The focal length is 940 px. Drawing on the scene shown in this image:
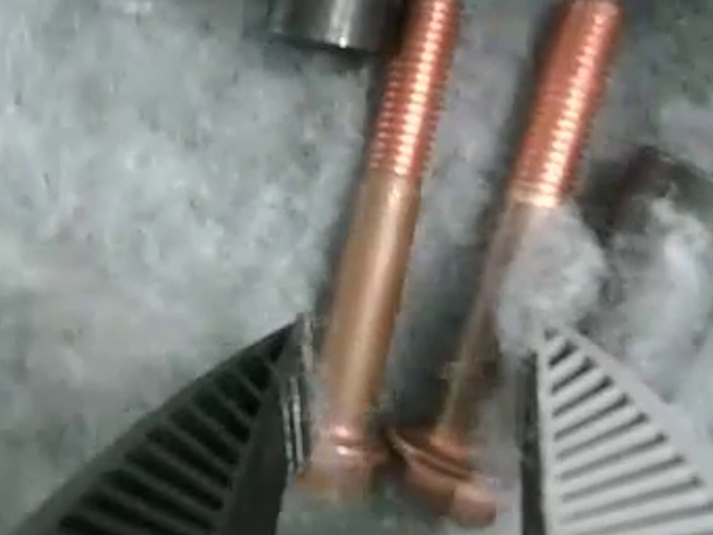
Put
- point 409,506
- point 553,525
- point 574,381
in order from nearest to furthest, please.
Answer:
1. point 553,525
2. point 574,381
3. point 409,506

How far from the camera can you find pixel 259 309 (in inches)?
5.74

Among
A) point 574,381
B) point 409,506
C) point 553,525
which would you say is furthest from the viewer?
point 409,506

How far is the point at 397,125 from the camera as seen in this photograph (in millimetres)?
131

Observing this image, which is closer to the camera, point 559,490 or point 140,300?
point 559,490

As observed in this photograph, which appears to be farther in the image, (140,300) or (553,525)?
(140,300)

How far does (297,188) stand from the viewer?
143 mm

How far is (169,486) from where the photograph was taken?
10.2 centimetres

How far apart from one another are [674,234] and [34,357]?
10.4 cm

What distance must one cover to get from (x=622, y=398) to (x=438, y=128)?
4.8cm

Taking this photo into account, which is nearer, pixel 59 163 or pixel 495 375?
pixel 495 375

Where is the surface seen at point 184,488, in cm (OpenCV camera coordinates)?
(-1.8, 2.4, 10.3)

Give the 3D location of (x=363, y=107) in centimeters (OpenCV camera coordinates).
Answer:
(0.1, -2.4, 13.8)

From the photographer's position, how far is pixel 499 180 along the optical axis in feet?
0.44

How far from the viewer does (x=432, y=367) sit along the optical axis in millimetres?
139

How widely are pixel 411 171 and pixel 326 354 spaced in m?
0.03

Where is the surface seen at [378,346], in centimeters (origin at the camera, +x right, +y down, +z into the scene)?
(0.3, 1.1, 13.4)

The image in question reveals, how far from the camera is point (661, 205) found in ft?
0.38

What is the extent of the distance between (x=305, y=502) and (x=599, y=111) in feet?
0.24

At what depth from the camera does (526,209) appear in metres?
0.12

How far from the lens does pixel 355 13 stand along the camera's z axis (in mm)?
126

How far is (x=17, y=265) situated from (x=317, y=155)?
0.182 feet

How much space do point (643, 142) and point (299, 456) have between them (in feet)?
0.21
